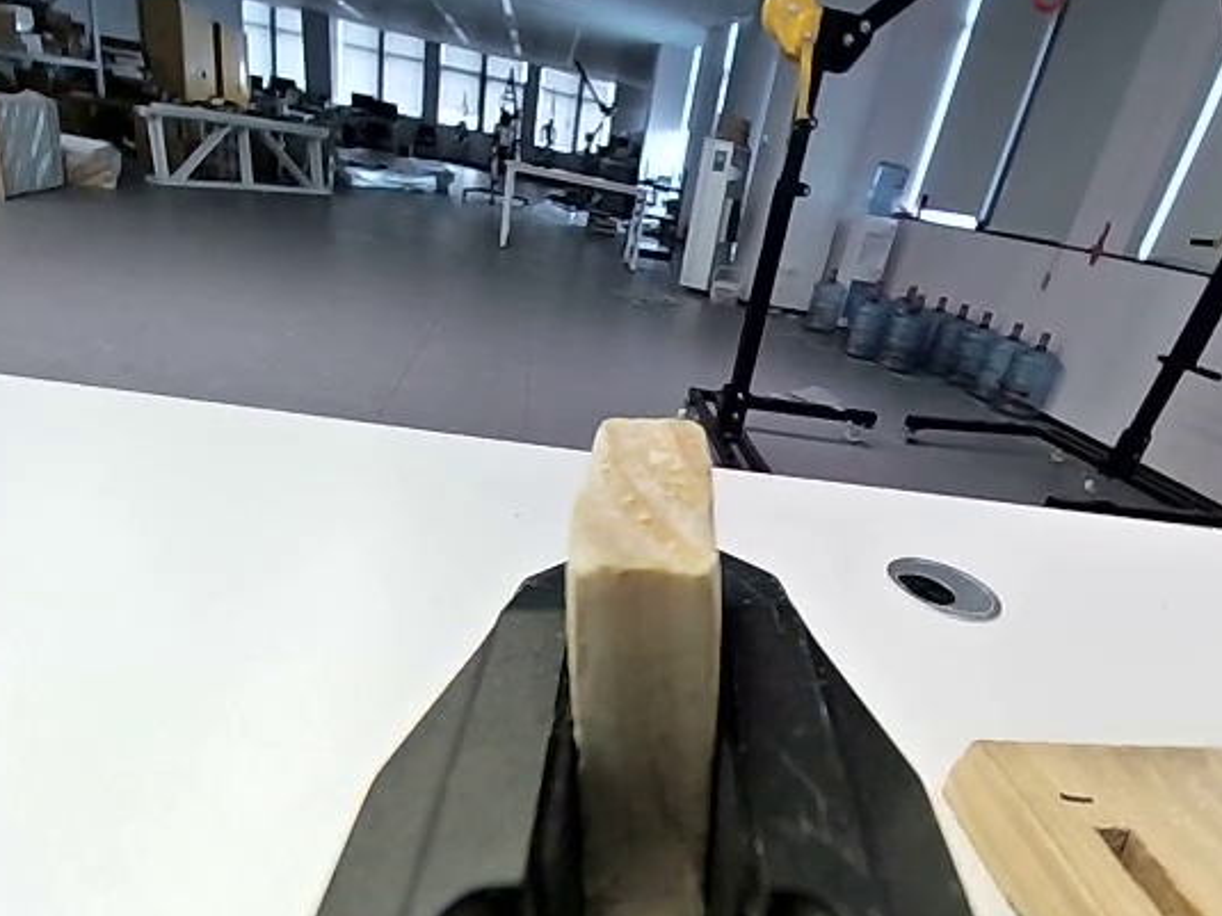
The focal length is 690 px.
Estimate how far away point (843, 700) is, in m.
0.064
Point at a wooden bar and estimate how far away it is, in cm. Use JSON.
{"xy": [645, 581], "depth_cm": 6.0}
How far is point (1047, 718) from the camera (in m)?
0.288
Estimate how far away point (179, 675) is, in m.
0.223
